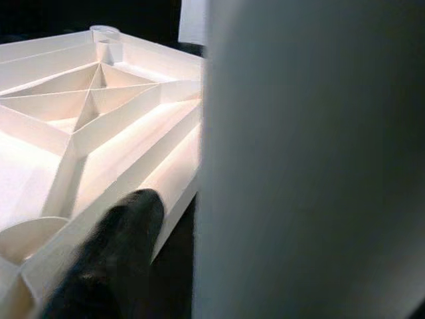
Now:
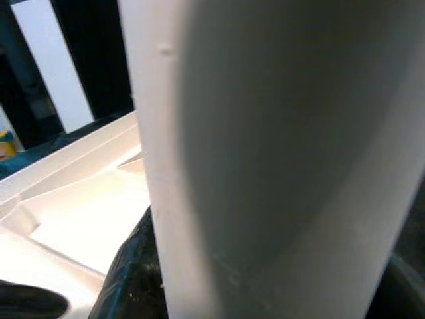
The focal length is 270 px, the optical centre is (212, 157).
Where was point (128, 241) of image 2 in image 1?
on the gripper
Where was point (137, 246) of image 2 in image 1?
on the gripper
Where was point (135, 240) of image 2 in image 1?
on the gripper
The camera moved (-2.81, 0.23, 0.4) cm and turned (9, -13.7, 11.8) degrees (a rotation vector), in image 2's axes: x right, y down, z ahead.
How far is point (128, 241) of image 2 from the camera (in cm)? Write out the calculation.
In image 1: it moves with the camera, so can't triangulate
Depth ≈ 6.8 cm
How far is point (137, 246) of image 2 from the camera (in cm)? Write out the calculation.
In image 1: it moves with the camera, so can't triangulate
Depth ≈ 6.5 cm
